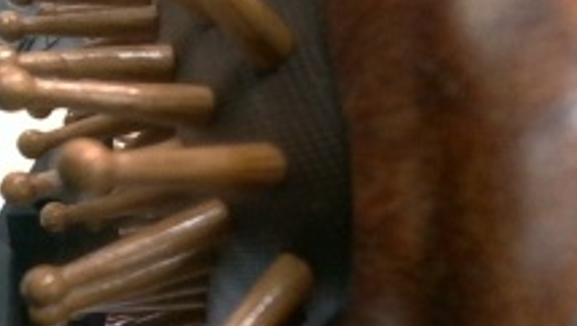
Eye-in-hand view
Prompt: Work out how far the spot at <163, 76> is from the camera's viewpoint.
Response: 9.3 centimetres

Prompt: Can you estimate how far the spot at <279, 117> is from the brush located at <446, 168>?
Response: 2.4 centimetres

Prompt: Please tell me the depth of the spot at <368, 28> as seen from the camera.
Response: 5.6 centimetres

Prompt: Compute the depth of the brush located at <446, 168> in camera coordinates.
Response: 5.5 centimetres

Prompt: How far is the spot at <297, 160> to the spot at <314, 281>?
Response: 1.5 centimetres

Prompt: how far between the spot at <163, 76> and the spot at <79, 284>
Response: 3.7 centimetres

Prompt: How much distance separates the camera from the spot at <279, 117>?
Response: 7.3 centimetres

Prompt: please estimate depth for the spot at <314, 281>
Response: 7.1 centimetres

